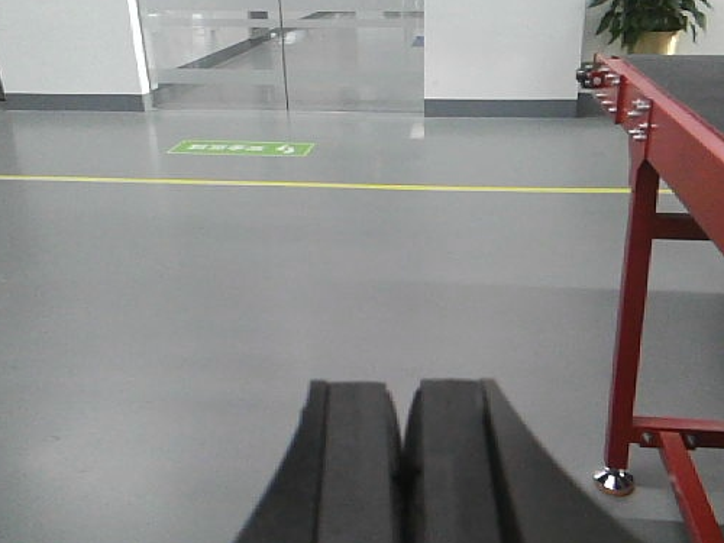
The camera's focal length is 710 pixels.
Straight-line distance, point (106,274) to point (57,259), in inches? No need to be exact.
10 inches.
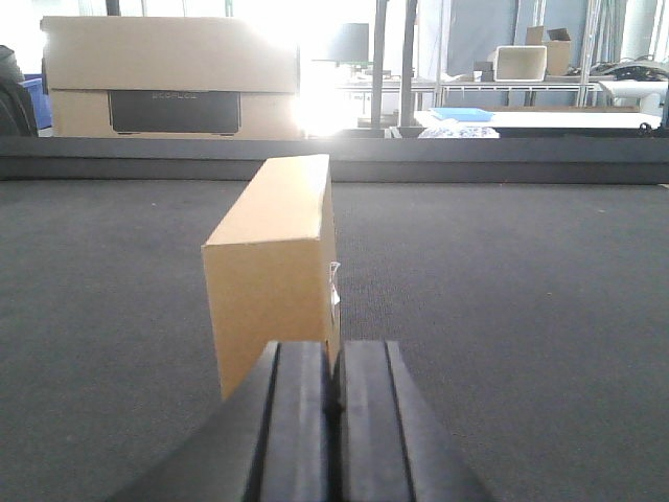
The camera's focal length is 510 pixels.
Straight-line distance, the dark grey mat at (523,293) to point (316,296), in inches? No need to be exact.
14 inches.
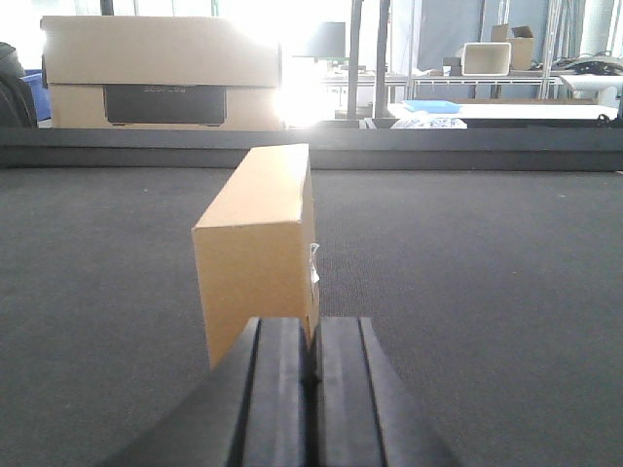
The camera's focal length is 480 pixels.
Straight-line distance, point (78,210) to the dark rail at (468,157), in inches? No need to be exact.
28 inches.
